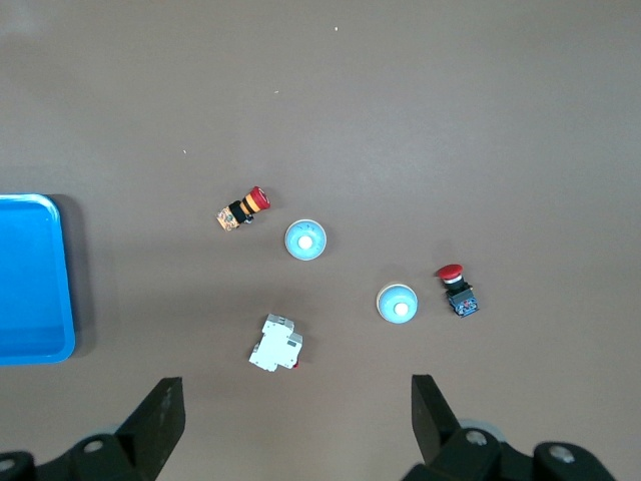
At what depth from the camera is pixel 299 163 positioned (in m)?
0.596

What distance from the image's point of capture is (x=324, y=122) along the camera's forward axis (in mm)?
588

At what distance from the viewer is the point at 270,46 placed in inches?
22.57

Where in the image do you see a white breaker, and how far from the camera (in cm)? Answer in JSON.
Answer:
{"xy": [277, 344], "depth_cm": 59.6}

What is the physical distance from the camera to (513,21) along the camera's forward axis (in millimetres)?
573

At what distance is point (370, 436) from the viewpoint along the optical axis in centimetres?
65.3

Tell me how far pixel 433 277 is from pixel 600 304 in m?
0.281

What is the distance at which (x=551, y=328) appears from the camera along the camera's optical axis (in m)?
0.632

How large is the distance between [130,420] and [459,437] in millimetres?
97

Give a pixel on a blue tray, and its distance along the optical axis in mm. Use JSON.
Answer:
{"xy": [60, 282], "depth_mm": 579}

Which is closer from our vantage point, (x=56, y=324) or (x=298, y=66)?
(x=298, y=66)

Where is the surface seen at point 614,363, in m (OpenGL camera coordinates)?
(0.487, -0.202, -0.641)

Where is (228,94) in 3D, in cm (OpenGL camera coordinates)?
(-14.2, 22.2, -58.1)

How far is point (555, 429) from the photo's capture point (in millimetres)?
655

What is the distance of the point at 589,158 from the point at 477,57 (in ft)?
0.775

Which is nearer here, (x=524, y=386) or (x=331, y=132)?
(x=331, y=132)

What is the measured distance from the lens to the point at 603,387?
646mm

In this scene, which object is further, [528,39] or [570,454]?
[528,39]

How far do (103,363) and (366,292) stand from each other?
446mm
